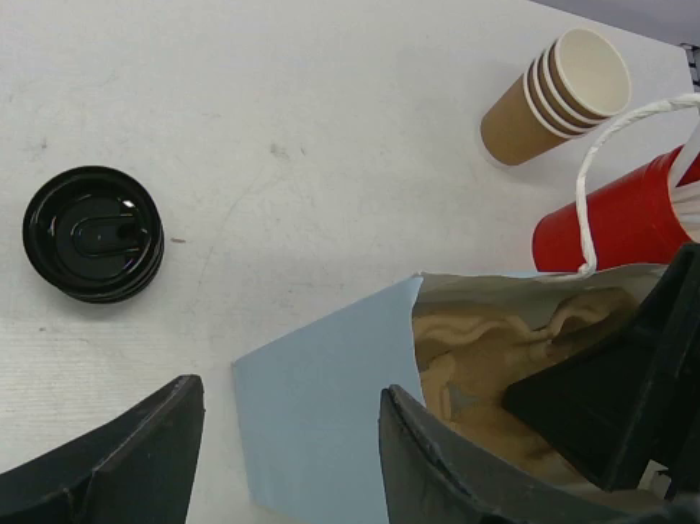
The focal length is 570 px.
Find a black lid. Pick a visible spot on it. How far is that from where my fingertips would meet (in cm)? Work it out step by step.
Where the fingertips would meet: pixel (289, 392), depth ≈ 14.9 cm
Black lid: pixel (91, 223), depth ≈ 39.3 cm
Ahead = object depth - fingertip depth = 39.3 - 14.9 = 24.4 cm
Right of the fingertips ≈ -14.6 cm
Down from the fingertips ≈ -8.9 cm
Total distance = √(ahead² + right² + down²) = √(24.4² + (-14.6)² + (-8.9)²) = 29.8 cm
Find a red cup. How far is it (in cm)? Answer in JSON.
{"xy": [635, 226], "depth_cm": 49.1}
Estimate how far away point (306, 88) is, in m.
0.538
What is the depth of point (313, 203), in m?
0.514
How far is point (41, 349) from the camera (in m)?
0.405
